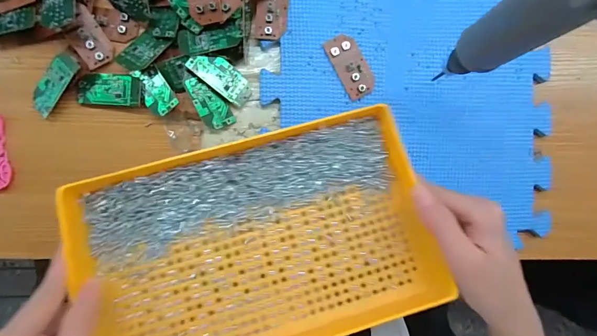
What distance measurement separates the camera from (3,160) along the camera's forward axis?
0.306 m

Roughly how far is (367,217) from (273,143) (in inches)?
3.70

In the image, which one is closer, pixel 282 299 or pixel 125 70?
pixel 282 299

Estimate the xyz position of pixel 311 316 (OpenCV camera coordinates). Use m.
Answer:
(0.010, 0.108, 0.240)

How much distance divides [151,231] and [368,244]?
0.164 m

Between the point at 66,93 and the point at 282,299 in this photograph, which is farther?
the point at 66,93

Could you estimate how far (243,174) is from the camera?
0.823 ft

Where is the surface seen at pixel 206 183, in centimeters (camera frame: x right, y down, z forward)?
(-6.9, 1.2, 24.8)

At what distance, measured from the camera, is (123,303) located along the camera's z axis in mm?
235

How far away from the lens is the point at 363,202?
0.260 m

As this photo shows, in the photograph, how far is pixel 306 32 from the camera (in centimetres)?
31.2

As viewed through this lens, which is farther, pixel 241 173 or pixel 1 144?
pixel 1 144

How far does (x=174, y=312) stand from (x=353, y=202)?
0.506 ft

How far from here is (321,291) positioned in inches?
9.61

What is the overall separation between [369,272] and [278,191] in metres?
0.092

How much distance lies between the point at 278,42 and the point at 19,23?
0.757 feet

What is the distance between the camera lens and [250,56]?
12.48 inches

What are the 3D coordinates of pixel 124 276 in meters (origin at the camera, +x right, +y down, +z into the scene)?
(-0.126, 0.079, 0.240)

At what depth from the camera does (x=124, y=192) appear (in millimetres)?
242

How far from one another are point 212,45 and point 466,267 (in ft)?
0.884

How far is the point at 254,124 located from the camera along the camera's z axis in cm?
32.1
